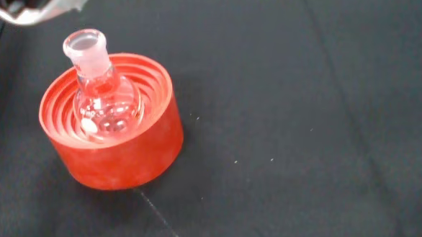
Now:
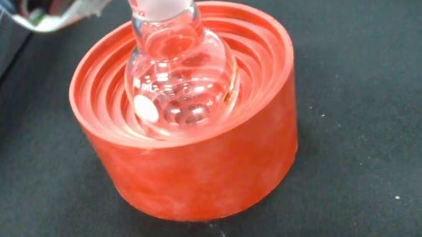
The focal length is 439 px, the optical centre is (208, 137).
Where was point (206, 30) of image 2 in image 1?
[120, 77]
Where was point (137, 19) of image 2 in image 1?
[80, 76]
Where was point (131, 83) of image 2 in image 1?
[78, 111]
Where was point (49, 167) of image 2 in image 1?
[23, 167]
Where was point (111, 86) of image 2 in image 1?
[63, 110]
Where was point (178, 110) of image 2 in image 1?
[108, 124]
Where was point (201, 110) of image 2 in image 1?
[122, 122]
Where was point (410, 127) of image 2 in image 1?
[245, 122]
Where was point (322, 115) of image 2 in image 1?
[197, 118]
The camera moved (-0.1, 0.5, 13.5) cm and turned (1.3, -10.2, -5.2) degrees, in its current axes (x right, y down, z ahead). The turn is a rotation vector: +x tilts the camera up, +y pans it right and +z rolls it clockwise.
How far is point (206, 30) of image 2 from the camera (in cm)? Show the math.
Match in image 1: (120, 77)
Lens distortion: small
With the camera's turn undone = (120, 77) rotated by (-1.3, 10.2, 5.2) degrees = (205, 84)
Shift in y = 84 − 30 = 54 px
Pixels from centre = 84 − 137 = -53 px
Depth = (focal length × move down − pixels from centre × move ahead) / shift = (439 × 0.5 − (-53) × 13.5) / 54 = (219.5 − (-715.5)) / 54 = 935 / 54 = 17.3 cm
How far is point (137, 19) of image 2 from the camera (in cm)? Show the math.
Match in image 1: (80, 76)
Lens distortion: small
With the camera's turn undone = (80, 76) rotated by (-1.3, 10.2, 5.2) degrees = (167, 81)
Shift in y = 81 − 19 = 62 px
Pixels from centre = 81 − 137 = -56 px
Depth = (focal length × move down − pixels from centre × move ahead) / shift = (439 × 0.5 − (-56) × 13.5) / 62 = (219.5 − (-756)) / 62 = 975.5 / 62 = 15.7 cm
